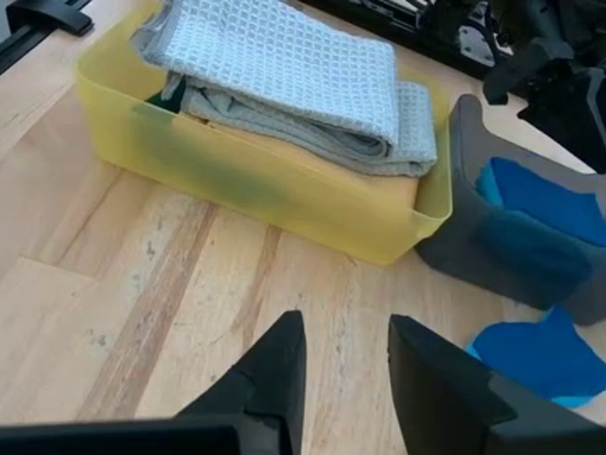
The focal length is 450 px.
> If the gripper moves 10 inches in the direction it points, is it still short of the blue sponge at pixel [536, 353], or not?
no
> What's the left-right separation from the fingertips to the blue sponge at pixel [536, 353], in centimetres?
15.3 centimetres to the right
